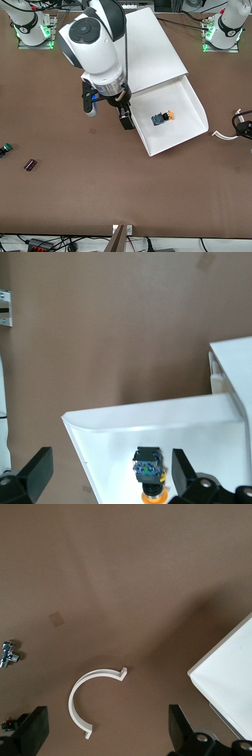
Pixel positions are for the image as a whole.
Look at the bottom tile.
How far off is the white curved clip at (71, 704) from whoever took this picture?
roughly 0.470 m
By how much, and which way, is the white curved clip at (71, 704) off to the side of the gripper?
left by 0.109 m
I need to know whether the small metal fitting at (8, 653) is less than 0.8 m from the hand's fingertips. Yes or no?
yes
